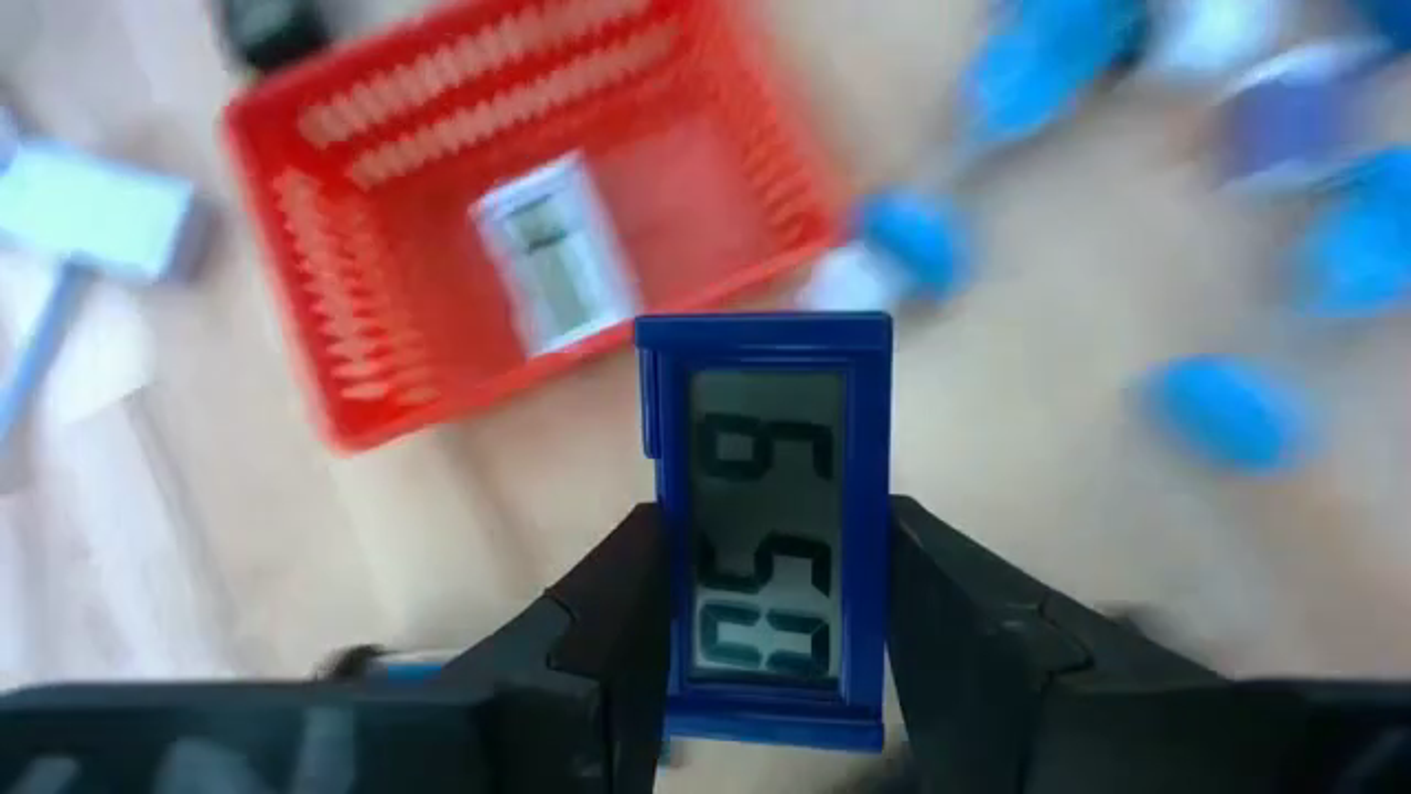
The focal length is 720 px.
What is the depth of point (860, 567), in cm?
9.2
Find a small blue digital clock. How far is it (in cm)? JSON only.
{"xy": [766, 384], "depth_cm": 9.1}
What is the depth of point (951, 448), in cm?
23.6
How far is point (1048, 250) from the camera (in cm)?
24.2
